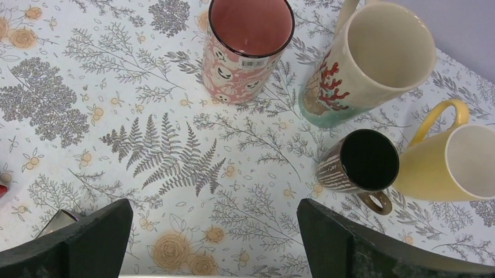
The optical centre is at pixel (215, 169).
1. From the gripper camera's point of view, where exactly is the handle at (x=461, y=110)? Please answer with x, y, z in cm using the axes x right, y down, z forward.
(27.0, -6.5, 32.4)
